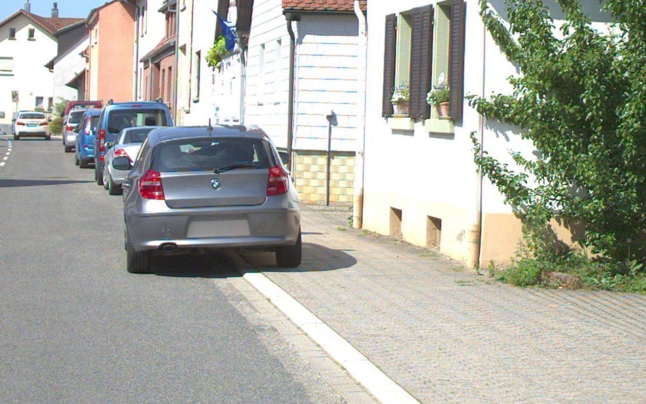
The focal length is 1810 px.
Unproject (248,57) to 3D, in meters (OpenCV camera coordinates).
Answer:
(-1.73, -3.33, 42.00)

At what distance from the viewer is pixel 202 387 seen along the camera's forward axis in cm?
981

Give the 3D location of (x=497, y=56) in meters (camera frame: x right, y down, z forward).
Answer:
(1.70, -1.41, 17.71)

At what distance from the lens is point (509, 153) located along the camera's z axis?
17664 millimetres

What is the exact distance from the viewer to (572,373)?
10411mm

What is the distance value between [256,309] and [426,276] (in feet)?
9.56

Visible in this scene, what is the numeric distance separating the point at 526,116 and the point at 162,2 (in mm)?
62359

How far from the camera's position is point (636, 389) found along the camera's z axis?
9.93 m

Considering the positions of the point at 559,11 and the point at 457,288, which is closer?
the point at 457,288

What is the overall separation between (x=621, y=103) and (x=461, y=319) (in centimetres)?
415

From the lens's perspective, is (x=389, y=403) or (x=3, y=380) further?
(x=3, y=380)

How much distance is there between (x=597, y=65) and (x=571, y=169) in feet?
3.63

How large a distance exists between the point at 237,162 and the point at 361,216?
908 cm

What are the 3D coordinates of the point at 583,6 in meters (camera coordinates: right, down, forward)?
(2.42, -1.79, 16.76)

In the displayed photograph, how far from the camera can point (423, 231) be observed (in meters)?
21.2

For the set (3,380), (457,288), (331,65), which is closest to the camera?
(3,380)

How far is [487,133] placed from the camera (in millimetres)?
16974

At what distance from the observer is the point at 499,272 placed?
17034mm

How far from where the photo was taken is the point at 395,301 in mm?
14437

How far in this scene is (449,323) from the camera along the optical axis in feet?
42.4

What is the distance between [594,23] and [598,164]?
1295 millimetres

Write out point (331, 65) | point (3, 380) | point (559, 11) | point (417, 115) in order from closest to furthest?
point (3, 380), point (559, 11), point (417, 115), point (331, 65)

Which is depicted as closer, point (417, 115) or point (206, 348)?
point (206, 348)
